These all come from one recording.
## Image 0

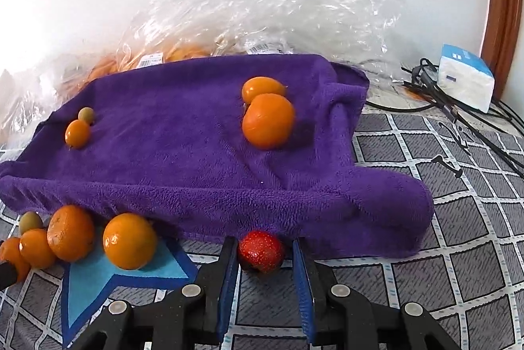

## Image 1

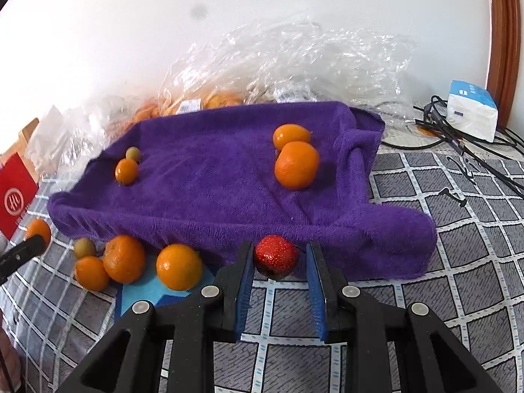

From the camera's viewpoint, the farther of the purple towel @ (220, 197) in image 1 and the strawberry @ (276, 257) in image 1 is the purple towel.
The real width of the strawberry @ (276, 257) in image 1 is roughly 22mm.
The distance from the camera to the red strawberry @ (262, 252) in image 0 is 106mm.
